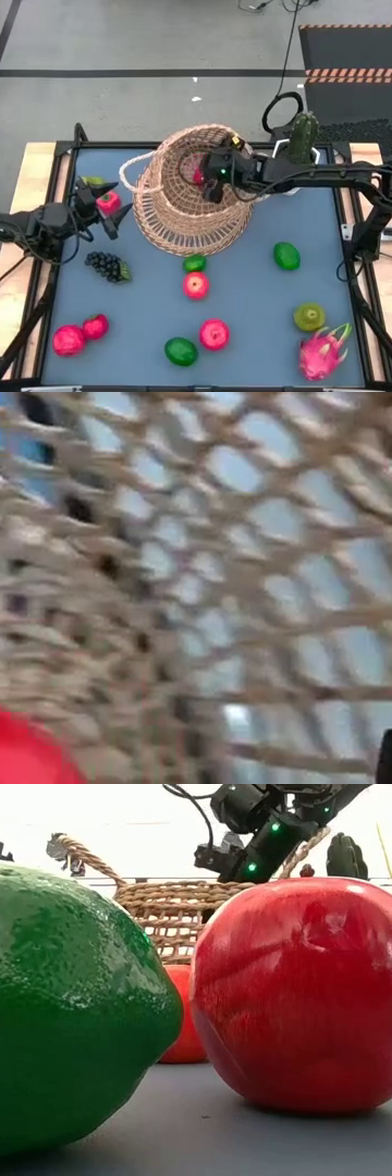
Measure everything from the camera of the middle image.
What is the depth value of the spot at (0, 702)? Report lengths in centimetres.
26.1
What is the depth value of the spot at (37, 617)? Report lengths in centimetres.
28.5
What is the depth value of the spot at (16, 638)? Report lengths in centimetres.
27.9
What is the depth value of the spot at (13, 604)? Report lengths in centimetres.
28.2
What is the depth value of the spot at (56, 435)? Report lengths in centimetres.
26.5
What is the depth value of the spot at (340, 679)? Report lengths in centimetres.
25.0
